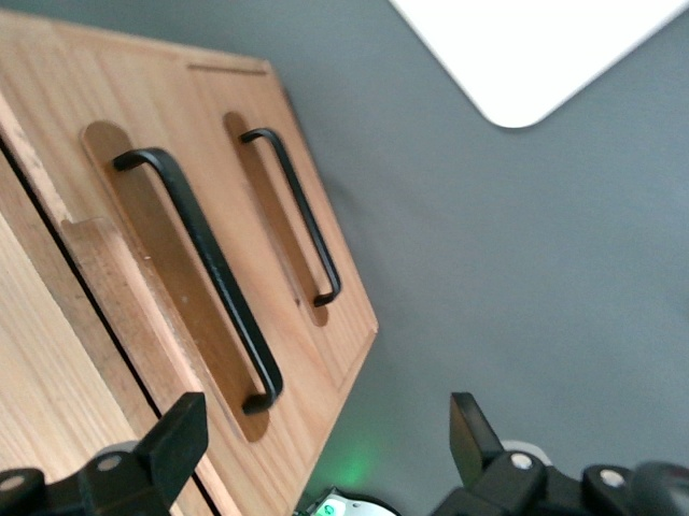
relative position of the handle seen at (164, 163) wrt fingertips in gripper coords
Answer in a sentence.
The three-part move needed to put the fingertips on the handle seen at (164, 163) is 90 mm left, 95 mm up and 79 mm forward.
